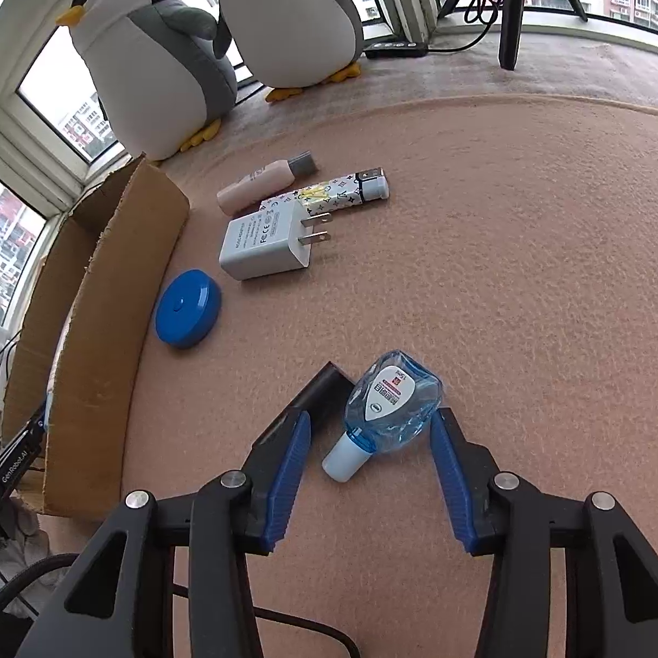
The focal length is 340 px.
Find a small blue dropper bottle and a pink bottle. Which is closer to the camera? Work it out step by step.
Small blue dropper bottle: pixel (393, 402), depth ≈ 11.4 cm
Pink bottle: pixel (266, 181), depth ≈ 19.8 cm
Comparison: 11.4 < 19.8
Closer to the camera: small blue dropper bottle
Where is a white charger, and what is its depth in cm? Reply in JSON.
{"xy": [272, 240], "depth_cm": 16.0}
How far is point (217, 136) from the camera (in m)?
0.30
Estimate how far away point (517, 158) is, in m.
0.17
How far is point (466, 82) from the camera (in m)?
0.21
